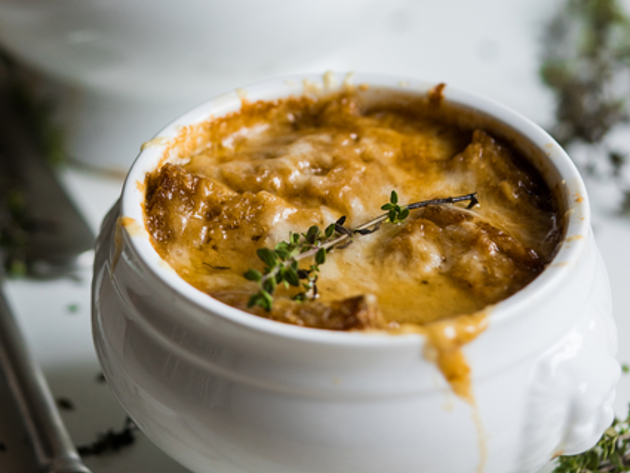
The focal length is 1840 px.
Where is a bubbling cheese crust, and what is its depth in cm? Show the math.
Location: (353, 180)
Edge pixels: (146, 192), (558, 224)
Span in the image = √((558 - 146)² + (224 - 192)²) = 413 px
True span ≈ 8.6 cm
Distance = focal length · true span / span in the image = 1840 · 8.6 / 413 = 38.3 cm
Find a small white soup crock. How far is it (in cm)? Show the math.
Location: (356, 392)
Edge pixels: (107, 374), (614, 383)
Span in the image = √((614 - 107)² + (383 - 374)²) = 507 px
True span ≈ 9.7 cm
Distance = focal length · true span / span in the image = 1840 · 9.7 / 507 = 35.2 cm
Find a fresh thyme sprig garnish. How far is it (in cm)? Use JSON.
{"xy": [607, 80], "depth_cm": 53.0}
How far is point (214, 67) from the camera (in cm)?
48.5
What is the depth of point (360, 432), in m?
0.34
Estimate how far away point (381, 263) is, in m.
0.37
